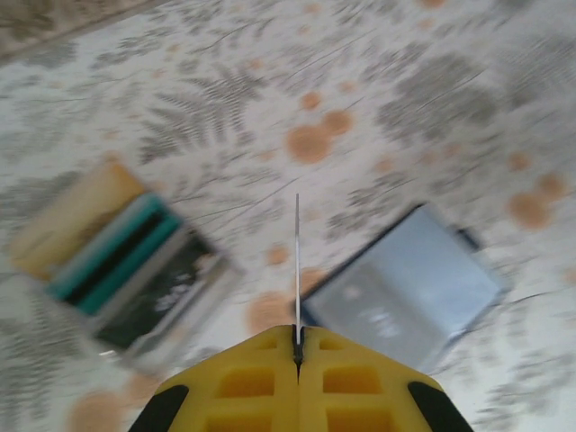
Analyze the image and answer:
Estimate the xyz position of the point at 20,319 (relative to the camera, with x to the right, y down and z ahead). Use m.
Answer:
(-0.218, 0.083, 0.279)

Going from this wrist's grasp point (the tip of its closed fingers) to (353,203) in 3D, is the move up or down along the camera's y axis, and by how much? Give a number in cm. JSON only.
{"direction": "up", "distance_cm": 4.6}

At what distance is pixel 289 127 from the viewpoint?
36.1 cm

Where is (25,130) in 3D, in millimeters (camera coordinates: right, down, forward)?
(-270, -88, 352)

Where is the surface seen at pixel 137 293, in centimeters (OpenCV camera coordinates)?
(-10.6, 5.3, 24.0)

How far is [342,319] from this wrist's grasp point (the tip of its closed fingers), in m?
0.192

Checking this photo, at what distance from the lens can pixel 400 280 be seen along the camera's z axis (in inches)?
11.41

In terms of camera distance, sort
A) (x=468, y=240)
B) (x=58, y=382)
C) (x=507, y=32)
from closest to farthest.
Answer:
(x=58, y=382) < (x=468, y=240) < (x=507, y=32)

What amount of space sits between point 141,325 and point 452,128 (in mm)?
344

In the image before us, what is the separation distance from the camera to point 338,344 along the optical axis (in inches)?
3.12

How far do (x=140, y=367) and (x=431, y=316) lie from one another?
23.1cm

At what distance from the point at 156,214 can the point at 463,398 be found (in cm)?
27.0

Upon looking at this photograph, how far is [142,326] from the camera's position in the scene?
0.245 meters

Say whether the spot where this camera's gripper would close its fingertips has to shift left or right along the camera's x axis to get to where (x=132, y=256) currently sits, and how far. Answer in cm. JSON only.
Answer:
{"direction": "left", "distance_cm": 11.6}

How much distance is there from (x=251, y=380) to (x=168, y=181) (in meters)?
0.291

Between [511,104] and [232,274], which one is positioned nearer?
[232,274]

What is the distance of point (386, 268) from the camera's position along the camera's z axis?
11.55 inches

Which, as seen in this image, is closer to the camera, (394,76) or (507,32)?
(394,76)

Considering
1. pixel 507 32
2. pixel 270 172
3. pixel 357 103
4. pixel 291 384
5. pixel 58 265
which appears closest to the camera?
pixel 291 384

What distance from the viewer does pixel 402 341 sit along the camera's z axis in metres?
0.270

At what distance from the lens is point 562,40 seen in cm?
42.3

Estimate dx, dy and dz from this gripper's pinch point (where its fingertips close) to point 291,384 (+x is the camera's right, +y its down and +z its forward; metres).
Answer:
(-0.002, -0.004, -0.031)

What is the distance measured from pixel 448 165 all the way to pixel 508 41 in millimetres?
206

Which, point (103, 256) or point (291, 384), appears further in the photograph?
point (103, 256)

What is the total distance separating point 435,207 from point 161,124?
11.16 inches

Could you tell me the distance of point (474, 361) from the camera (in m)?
0.275

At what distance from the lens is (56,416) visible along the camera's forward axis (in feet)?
0.831
